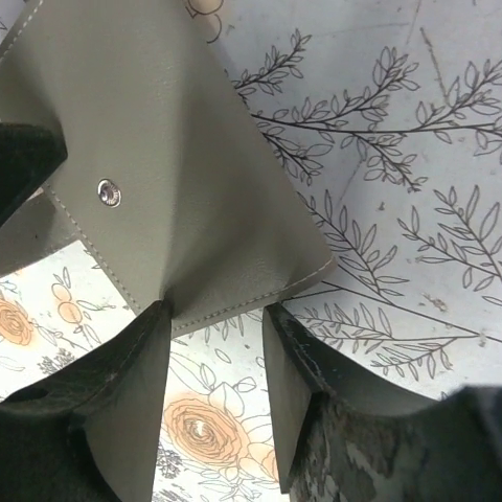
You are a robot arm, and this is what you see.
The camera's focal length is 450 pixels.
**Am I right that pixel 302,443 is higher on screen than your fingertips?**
No.

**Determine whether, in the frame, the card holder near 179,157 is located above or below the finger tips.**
In the frame, the card holder near 179,157 is above the finger tips.

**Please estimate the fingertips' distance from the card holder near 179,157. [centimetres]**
5.3 cm, roughly.

